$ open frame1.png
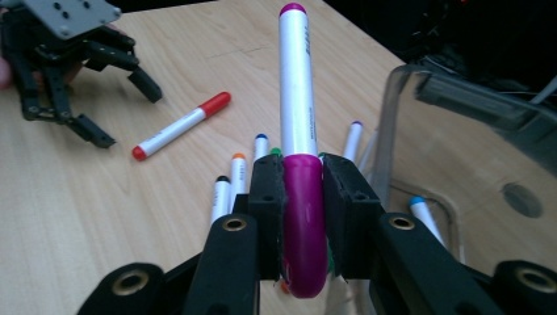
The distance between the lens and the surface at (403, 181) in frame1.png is 0.335 m.
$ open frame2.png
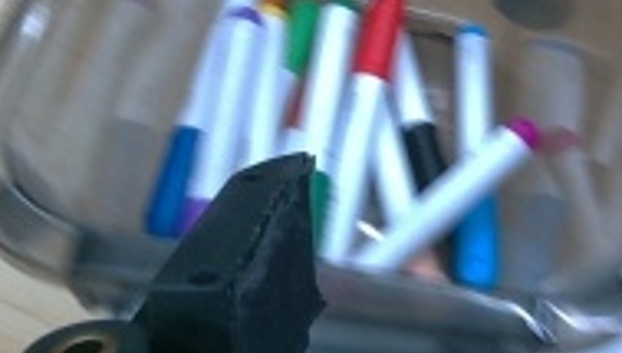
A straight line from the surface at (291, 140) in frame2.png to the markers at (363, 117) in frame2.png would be 0.030 m long.
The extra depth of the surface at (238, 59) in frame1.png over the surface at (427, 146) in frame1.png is 0.121 m.
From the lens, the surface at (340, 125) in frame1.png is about 0.377 m away.
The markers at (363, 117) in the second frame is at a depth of 0.288 m.
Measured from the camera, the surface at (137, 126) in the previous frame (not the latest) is 0.321 m away.
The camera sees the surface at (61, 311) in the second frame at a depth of 0.276 m.
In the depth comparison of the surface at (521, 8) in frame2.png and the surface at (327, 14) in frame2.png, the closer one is the surface at (327, 14) in frame2.png.
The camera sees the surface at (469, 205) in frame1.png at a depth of 0.330 m.
